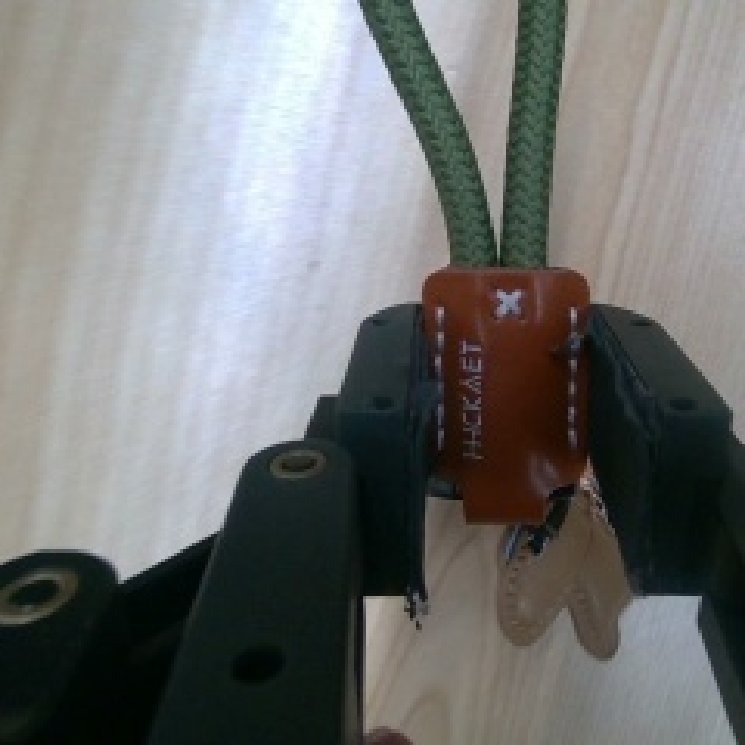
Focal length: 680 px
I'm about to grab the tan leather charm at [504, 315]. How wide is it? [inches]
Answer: 0.8
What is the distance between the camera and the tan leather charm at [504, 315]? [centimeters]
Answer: 9.9
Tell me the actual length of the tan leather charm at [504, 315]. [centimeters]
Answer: 3.9
